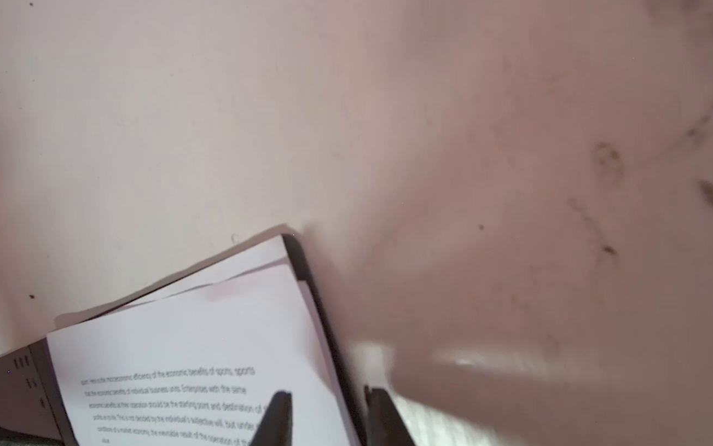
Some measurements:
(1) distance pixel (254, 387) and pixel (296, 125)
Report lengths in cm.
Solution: Roughly 9.1 cm.
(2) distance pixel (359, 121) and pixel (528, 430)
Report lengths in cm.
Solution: Roughly 7.9 cm.
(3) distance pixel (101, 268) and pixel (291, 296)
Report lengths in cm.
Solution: Roughly 12.2 cm.
